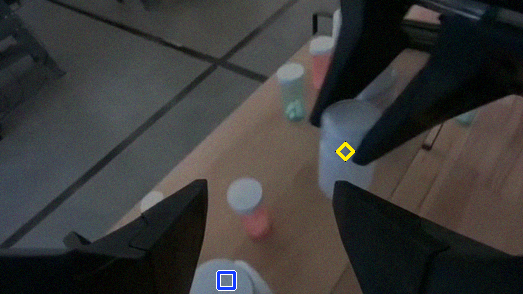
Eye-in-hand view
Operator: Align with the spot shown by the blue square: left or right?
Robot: Left.
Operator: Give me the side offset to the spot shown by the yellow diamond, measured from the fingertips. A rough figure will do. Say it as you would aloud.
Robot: Right four centimetres.
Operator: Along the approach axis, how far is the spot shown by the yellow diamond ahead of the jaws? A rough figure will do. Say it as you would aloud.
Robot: Four centimetres.
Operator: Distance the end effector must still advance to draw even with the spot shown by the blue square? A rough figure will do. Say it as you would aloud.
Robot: Two centimetres.
